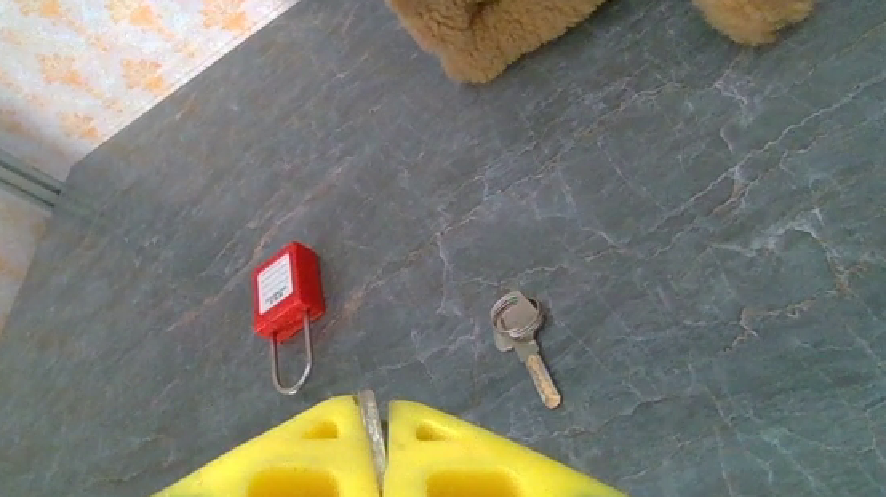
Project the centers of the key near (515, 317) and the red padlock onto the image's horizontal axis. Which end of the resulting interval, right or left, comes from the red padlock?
left

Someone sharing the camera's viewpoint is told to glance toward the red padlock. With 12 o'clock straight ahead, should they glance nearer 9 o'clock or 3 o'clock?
9 o'clock

